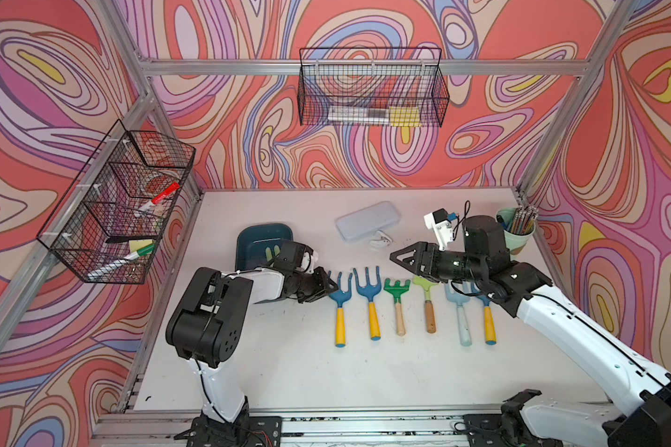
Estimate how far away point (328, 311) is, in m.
0.945
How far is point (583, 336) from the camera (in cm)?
47.1
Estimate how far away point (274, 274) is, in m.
0.704
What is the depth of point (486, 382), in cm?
82.7
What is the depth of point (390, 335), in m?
0.902
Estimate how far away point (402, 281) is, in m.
0.964
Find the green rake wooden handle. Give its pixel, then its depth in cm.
(397, 290), 97.2 cm
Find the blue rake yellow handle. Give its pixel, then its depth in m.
(369, 291), 0.974 m
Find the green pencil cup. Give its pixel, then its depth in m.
(506, 212), 0.987 m
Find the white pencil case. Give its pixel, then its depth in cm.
(368, 219), 112.1 cm
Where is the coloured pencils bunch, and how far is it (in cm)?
(524, 215), 91.6 cm
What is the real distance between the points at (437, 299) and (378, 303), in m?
0.169
